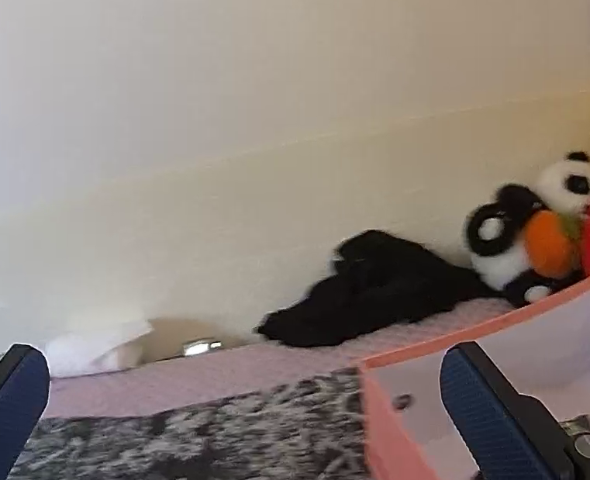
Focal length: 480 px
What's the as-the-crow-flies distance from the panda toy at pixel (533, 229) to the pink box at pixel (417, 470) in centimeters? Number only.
49.1
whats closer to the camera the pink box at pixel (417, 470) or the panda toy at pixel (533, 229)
pink box
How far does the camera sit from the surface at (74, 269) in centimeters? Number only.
84.2
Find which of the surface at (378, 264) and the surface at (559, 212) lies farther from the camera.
surface at (378, 264)
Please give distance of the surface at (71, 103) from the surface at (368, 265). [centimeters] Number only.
60.9
